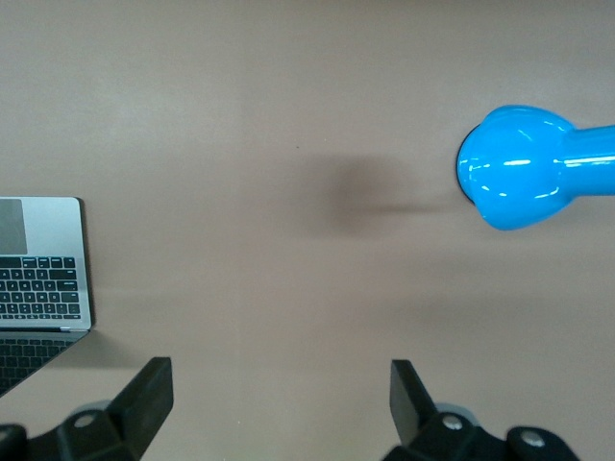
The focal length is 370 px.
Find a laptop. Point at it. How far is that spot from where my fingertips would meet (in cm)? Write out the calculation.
Where the fingertips would meet: pixel (285, 367), depth ≈ 16.4 cm
Laptop: pixel (45, 297), depth ≈ 57.5 cm
Forward = object depth − fingertip depth = 57.5 − 16.4 = 41.1 cm
Right of the fingertips ≈ -40.2 cm
Down from the fingertips ≈ 4.2 cm
Straight-line distance = √(forward² + right² + down²) = √(41.1² + (-40.2)² + 4.2²) = 57.6 cm
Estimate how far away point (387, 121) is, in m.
0.549
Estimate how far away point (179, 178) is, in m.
0.557
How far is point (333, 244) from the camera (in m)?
0.579
